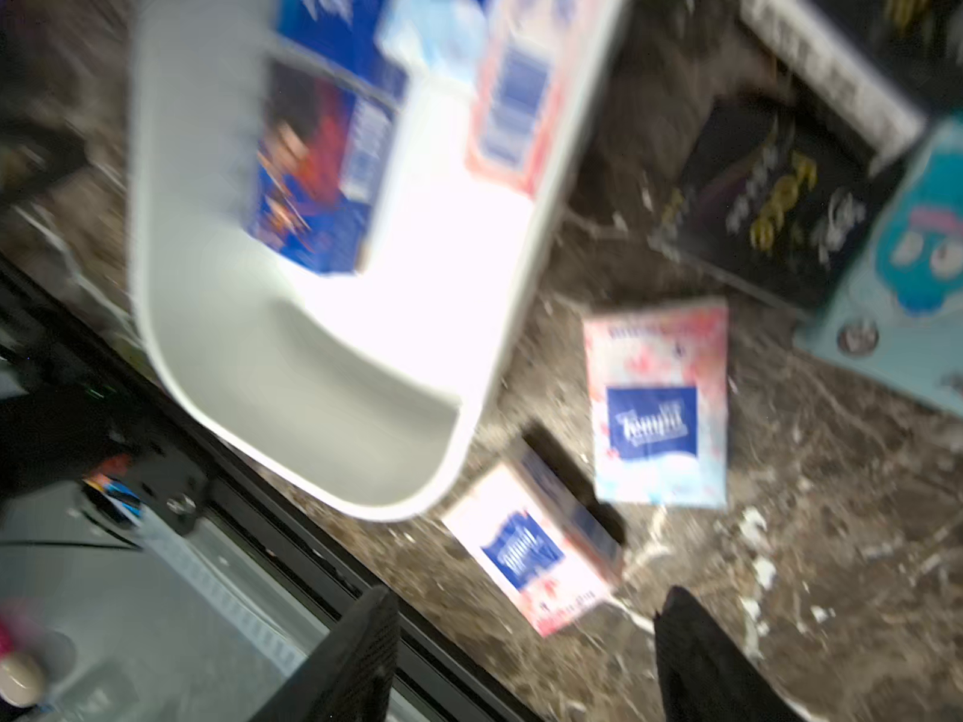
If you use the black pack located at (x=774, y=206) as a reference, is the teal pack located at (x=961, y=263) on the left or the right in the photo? right
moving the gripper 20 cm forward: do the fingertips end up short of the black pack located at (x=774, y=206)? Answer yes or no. no
